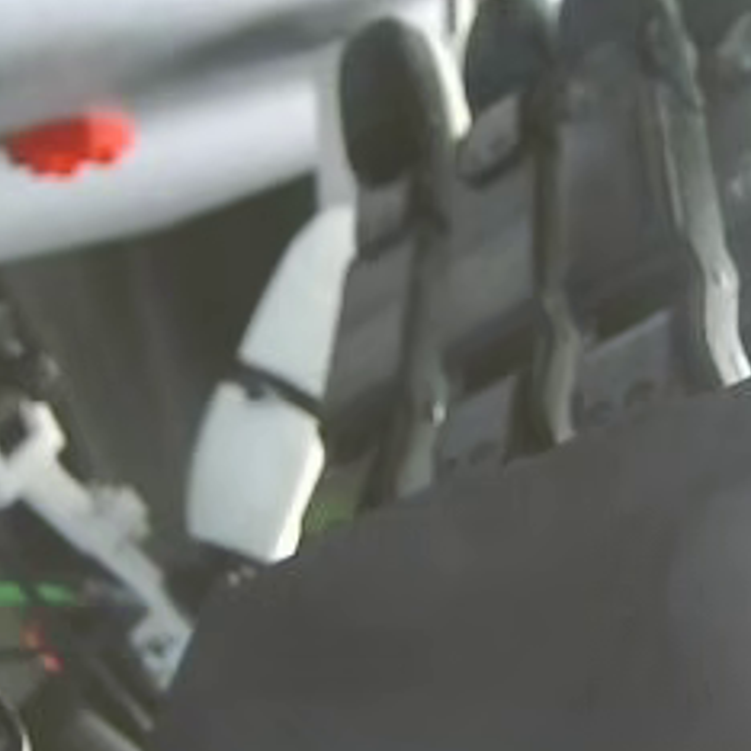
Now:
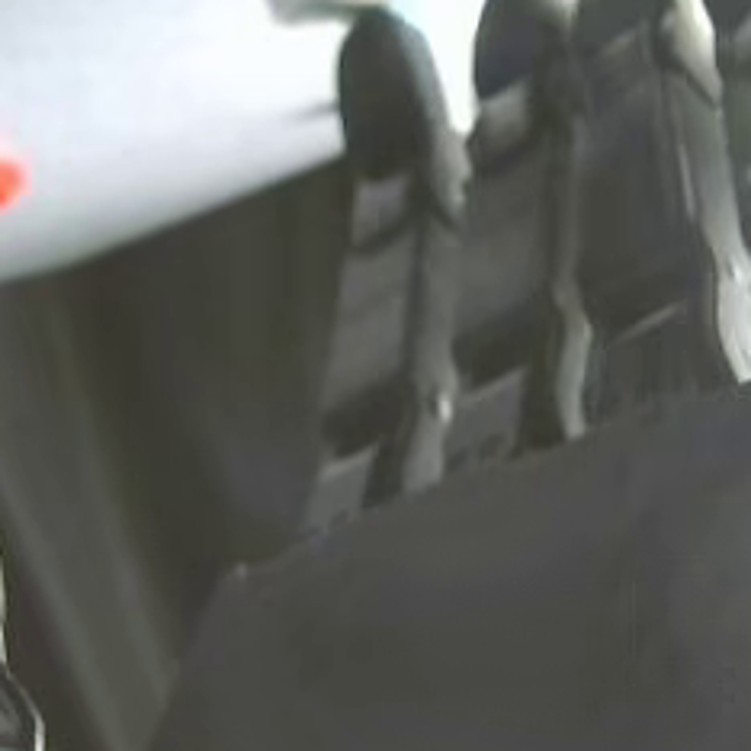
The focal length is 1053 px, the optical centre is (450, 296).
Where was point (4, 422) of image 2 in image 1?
[92, 381]
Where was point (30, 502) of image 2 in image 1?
[115, 460]
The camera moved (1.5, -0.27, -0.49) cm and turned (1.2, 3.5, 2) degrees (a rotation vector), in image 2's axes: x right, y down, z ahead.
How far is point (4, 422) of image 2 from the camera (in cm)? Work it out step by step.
Same point in image 1: (92, 381)
Lens distortion: small
Without the rotation = (92, 381) rotated by (-1.2, -3.5, -2) degrees = (21, 419)
Shift in x = 21 - 4 = 17 px
Pixels from centre = 21 - 450 = -429 px
Depth = (focal length * move right - pixels from centre * move ahead) / shift = (1053 * 1.5 - (-429) * (-0.49)) / 17 = (1579.5 - 210.21) / 17 = 1369.29 / 17 = 80.5 cm
